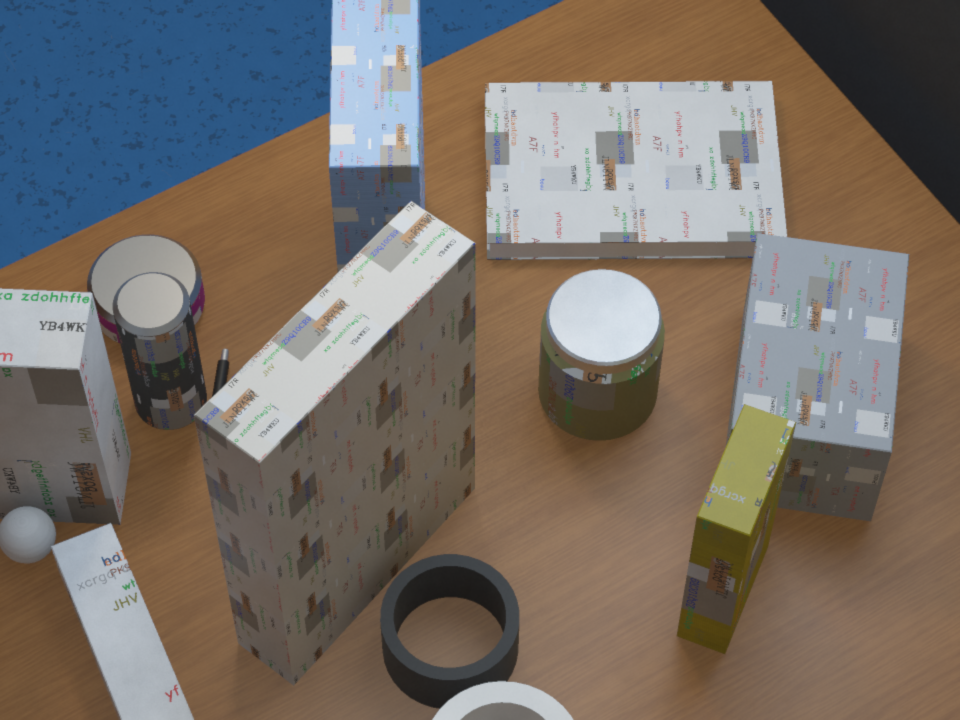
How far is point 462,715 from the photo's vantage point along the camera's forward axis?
1.547 meters

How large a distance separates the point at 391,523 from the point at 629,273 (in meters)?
0.321

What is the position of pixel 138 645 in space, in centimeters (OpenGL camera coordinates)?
(-22.9, -19.2, -158.4)

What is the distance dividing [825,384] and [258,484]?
0.446 meters

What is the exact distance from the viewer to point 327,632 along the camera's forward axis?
1606mm

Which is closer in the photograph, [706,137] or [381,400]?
[381,400]

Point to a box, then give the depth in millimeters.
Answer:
(345, 441), 1440 millimeters

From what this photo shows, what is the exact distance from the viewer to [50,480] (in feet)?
5.334

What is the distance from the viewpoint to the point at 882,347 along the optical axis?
164.0 cm

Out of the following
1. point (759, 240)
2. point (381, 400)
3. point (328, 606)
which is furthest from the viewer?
point (759, 240)

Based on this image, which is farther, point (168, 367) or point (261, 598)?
point (168, 367)

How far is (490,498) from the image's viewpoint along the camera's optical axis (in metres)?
1.689

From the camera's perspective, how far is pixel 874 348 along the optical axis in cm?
164.0

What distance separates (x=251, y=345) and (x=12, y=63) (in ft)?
4.712

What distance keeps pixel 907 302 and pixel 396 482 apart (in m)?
0.458

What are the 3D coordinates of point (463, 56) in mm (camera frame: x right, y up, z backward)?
(-13, 245, -1907)

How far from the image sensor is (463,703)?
1.552 meters

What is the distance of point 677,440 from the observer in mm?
1715

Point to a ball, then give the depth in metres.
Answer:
[27,534], 1.630 metres
